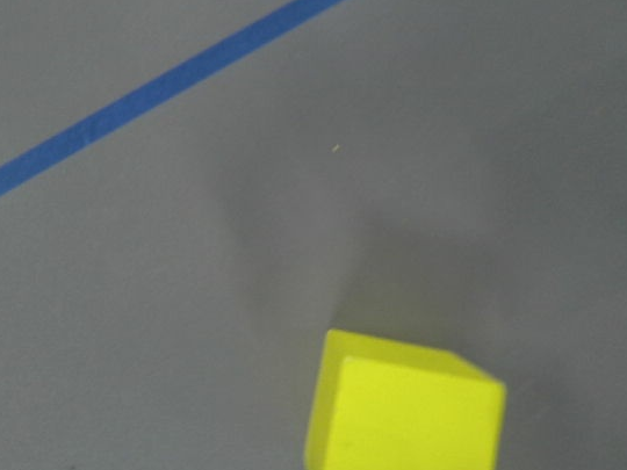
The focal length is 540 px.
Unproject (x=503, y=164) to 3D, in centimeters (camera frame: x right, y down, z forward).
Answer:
(7.5, -2.8, 21.6)

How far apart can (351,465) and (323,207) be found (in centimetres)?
9.3

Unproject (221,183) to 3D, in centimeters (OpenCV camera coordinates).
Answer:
(-3.6, -2.0, 20.7)

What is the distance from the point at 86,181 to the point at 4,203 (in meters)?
0.032

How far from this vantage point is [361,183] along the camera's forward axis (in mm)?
211

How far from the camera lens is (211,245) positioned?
0.206 meters

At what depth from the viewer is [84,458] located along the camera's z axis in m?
0.202

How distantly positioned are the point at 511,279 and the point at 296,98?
0.110 m

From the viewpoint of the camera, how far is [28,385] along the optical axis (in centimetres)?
20.0

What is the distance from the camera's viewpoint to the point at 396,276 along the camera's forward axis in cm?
21.1

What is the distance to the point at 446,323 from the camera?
21.2cm

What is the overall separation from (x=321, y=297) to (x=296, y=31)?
0.105 metres

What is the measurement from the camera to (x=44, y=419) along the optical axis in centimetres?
20.1

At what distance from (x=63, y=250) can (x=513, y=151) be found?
0.589ft

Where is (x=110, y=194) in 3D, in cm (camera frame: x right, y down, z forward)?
(-7.8, -1.6, 20.4)

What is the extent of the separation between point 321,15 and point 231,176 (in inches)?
2.88

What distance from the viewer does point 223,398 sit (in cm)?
20.6

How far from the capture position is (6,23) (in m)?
0.203
